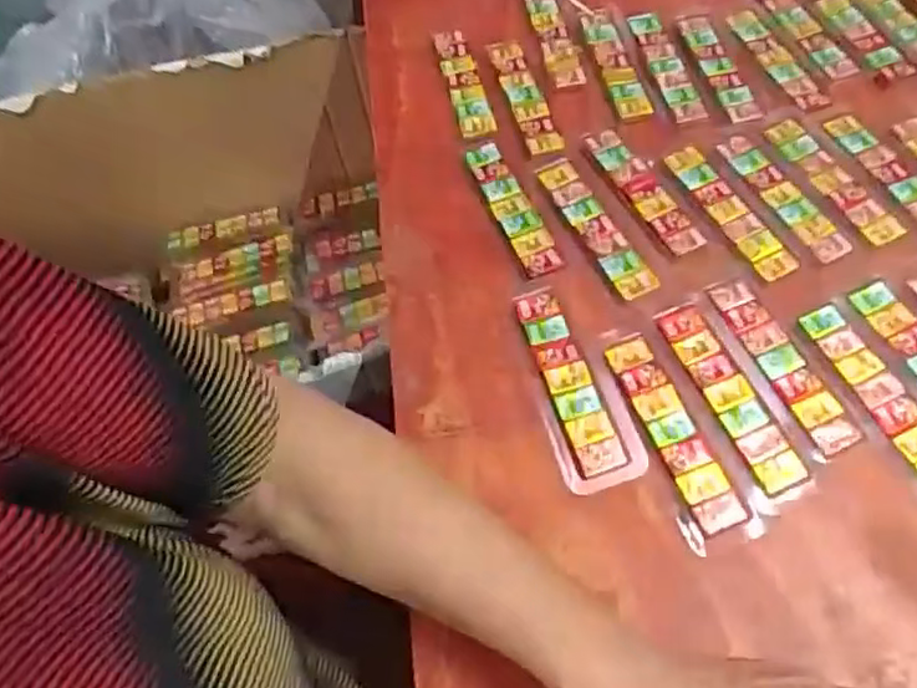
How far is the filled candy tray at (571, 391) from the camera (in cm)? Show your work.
Opposite edges: (514, 297), (617, 484)
True span ~ 12.3 cm
Span in the image = sqrt((617 - 514)**2 + (484 - 297)**2) = 213 px
Focal length ~ 780 px
Distance from the camera = focal length * true span / span in the image = 780 * 12.3 / 213 = 45.0 cm
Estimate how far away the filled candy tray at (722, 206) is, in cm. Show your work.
Opposite edges: (673, 151), (786, 276)
True span ~ 11.1 cm
Span in the image = sqrt((786 - 673)**2 + (276 - 151)**2) = 169 px
Distance from the camera = focal length * true span / span in the image = 780 * 11.1 / 169 = 51.2 cm
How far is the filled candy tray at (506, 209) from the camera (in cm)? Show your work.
Opposite edges: (474, 145), (548, 273)
True span ~ 9.8 cm
Span in the image = sqrt((548 - 474)**2 + (273 - 145)**2) = 148 px
Distance from the camera = focal length * true span / span in the image = 780 * 9.8 / 148 = 51.6 cm
